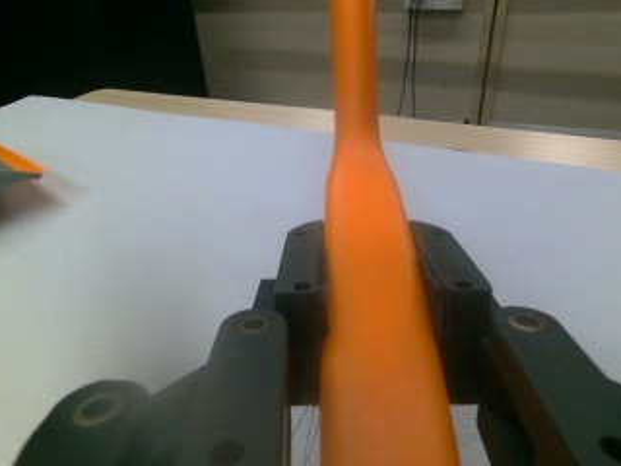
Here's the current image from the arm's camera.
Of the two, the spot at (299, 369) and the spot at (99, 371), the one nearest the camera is the spot at (299, 369).
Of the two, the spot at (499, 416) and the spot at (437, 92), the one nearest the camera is the spot at (499, 416).
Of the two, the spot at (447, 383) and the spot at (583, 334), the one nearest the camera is the spot at (447, 383).
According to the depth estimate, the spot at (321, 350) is 80 millimeters from the camera.
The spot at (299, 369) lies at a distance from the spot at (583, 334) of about 166 millimeters.
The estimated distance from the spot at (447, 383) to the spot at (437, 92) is 1423 millimeters.
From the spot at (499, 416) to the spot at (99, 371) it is 186 millimeters.
